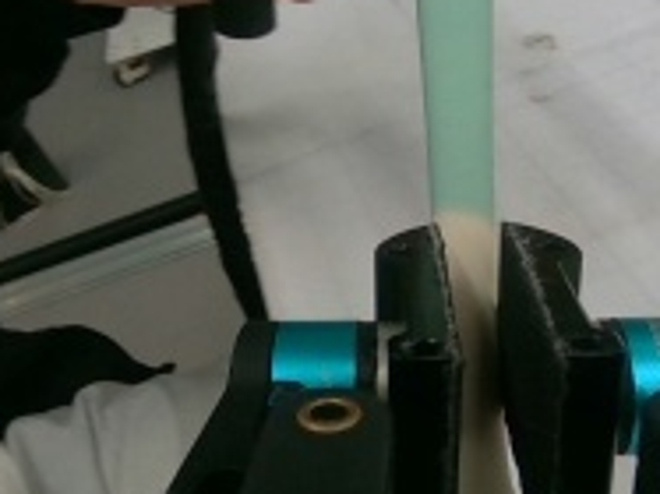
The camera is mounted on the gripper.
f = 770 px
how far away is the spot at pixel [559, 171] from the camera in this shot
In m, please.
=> The depth is 0.309 metres.
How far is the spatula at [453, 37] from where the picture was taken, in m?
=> It's roughly 0.108 metres from the lens.
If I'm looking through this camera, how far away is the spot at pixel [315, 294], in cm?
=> That's 29.5 centimetres.
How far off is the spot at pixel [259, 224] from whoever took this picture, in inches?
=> Estimated at 13.4 inches.
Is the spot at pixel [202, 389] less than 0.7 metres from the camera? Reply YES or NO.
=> YES
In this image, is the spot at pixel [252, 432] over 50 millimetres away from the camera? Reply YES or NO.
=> YES
